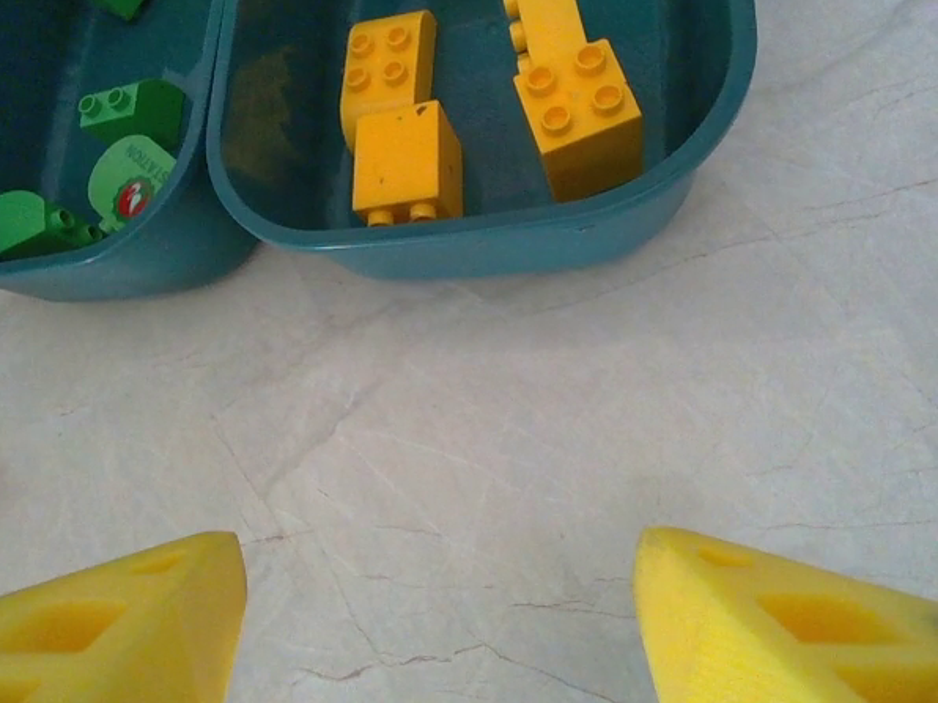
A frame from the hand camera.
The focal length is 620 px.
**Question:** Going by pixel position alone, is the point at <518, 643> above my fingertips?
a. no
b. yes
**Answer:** a. no

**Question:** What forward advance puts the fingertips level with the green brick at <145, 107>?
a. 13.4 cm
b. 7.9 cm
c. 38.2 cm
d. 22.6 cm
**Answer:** d. 22.6 cm

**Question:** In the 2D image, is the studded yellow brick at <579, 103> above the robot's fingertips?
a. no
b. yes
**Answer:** b. yes

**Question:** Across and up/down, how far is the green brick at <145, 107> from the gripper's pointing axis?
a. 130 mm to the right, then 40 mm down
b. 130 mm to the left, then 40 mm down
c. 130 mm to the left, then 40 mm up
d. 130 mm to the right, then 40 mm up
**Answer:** c. 130 mm to the left, then 40 mm up

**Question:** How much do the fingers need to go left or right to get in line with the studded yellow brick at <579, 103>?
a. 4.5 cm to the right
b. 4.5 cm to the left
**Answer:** a. 4.5 cm to the right

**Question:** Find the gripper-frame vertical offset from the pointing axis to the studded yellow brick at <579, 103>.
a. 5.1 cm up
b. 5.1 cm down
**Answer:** a. 5.1 cm up

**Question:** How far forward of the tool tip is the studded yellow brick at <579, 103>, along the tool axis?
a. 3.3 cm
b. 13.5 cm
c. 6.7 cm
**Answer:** b. 13.5 cm

